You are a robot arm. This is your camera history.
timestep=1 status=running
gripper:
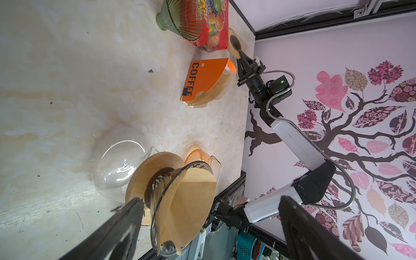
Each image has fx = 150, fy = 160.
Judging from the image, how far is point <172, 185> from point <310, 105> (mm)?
739 millimeters.
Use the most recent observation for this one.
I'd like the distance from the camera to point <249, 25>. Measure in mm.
704 millimeters.
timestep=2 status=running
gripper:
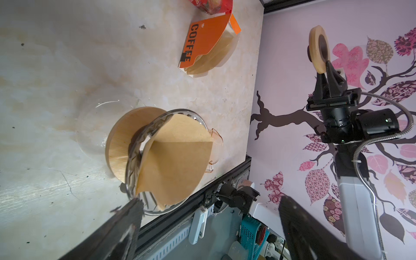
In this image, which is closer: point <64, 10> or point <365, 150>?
Point <64, 10>.
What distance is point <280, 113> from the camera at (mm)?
729 millimeters.
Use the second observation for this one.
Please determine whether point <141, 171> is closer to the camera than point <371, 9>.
Yep.
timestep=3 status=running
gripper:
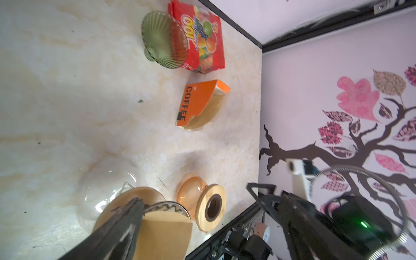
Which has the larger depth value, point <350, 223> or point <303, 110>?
Point <303, 110>.
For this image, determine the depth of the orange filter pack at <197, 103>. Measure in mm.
347 millimeters.
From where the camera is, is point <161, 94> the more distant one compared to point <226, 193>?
Nope.
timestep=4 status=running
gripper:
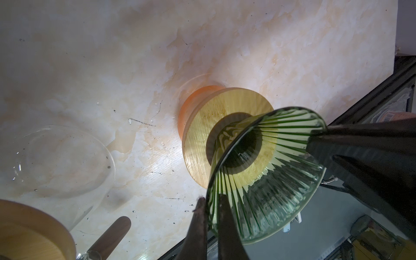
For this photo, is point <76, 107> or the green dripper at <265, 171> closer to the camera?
The green dripper at <265, 171>.
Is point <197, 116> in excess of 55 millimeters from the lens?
Yep.
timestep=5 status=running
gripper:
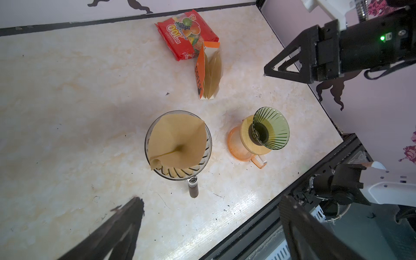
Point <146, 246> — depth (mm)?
330 millimeters.
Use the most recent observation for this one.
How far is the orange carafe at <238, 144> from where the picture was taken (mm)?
391 millimeters.
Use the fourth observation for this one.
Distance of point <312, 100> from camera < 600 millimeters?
Yep.
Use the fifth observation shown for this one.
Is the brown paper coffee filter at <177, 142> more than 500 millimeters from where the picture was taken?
Nope.
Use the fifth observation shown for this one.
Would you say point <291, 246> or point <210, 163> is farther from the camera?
Point <210, 163>.
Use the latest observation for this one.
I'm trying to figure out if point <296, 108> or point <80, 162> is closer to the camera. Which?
Point <80, 162>.
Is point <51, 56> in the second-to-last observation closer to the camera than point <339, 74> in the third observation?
Yep.
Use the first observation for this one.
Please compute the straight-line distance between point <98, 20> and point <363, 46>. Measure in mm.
861 millimeters.
